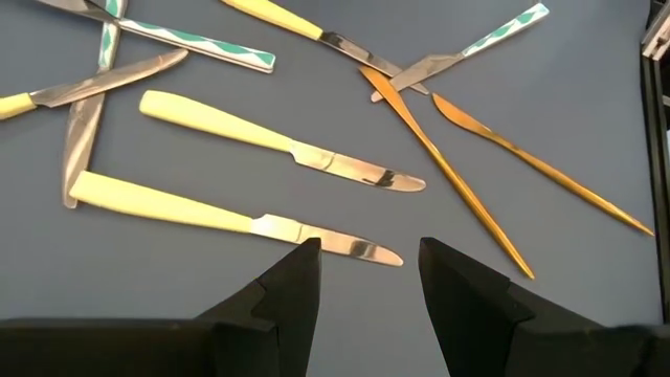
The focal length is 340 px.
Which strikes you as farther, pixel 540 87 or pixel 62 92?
pixel 540 87

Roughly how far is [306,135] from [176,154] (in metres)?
0.094

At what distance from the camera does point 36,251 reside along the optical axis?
0.202 m

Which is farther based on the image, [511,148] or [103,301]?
[511,148]

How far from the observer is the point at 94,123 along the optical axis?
232 millimetres

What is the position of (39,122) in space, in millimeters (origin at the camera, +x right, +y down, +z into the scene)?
(-204, -48, 229)

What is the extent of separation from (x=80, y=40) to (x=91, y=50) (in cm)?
1.3

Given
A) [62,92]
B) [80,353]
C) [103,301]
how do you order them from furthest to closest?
[62,92], [103,301], [80,353]

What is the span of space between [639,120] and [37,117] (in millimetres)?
519

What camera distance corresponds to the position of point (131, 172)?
22.9 centimetres

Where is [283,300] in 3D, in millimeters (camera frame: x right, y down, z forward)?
(-11, 21, 65)

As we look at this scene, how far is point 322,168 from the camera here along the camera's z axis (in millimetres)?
253

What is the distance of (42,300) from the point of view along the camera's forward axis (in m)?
0.195

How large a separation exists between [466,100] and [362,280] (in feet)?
0.617

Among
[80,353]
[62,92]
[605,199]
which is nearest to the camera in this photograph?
[80,353]

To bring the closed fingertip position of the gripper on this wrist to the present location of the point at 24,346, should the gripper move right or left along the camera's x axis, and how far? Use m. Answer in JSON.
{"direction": "left", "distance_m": 0.043}

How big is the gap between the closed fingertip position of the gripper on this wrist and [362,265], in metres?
0.130

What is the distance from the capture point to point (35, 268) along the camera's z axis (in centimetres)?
19.9

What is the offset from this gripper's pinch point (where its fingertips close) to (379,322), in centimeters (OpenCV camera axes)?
(1.7, 6.7, 11.5)

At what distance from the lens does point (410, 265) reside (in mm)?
241

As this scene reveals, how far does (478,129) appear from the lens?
0.962 feet

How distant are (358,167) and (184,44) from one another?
0.169 meters

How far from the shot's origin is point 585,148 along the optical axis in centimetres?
31.0

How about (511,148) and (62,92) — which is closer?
(62,92)

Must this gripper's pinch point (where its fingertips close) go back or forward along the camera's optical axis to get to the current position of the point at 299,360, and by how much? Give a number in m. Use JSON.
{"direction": "back", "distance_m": 0.034}

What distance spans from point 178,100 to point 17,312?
6.25 inches

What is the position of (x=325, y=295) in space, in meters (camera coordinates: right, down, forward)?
(-0.009, 0.068, 0.224)
